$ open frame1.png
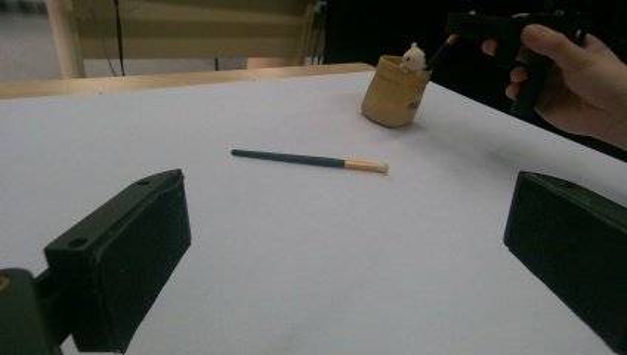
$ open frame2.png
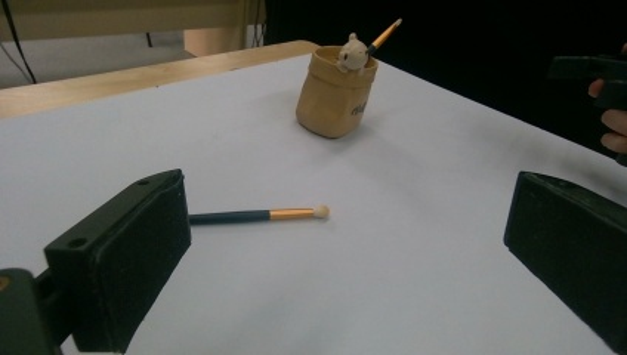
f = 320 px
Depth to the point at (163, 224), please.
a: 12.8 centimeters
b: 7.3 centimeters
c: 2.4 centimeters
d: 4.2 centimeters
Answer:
b
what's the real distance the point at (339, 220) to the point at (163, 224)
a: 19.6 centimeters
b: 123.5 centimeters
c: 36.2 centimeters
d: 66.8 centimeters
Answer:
a
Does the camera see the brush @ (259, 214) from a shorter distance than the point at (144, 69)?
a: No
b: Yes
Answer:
b
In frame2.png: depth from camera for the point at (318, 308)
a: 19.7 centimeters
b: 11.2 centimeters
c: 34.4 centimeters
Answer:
a
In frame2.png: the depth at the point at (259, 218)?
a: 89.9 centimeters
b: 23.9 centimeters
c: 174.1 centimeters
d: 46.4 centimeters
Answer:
b
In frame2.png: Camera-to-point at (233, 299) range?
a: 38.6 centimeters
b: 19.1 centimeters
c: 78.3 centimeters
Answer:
b
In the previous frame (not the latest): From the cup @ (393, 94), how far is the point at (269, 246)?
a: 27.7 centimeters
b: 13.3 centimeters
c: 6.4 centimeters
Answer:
a
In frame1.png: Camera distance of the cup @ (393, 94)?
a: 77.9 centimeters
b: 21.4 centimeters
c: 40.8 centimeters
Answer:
c
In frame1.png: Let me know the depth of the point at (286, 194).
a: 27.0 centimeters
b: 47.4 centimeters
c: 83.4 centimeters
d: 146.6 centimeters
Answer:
a
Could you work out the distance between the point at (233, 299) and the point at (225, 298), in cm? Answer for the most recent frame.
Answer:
0.4 centimeters
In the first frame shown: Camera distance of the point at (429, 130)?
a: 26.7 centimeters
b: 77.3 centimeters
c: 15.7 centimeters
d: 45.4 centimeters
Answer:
d
